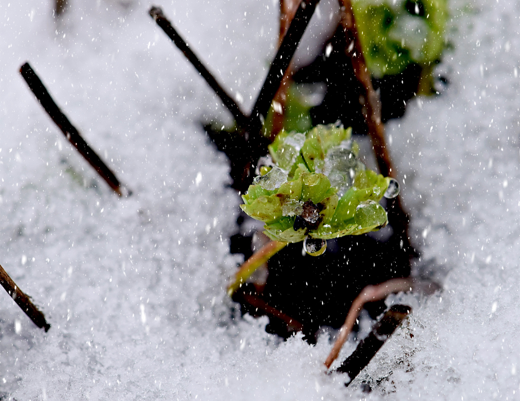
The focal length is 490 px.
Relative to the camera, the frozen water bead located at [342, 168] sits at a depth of 0.091 m.
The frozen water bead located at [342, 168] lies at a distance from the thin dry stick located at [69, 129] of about 0.058 m.
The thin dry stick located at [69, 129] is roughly 0.003 m across.
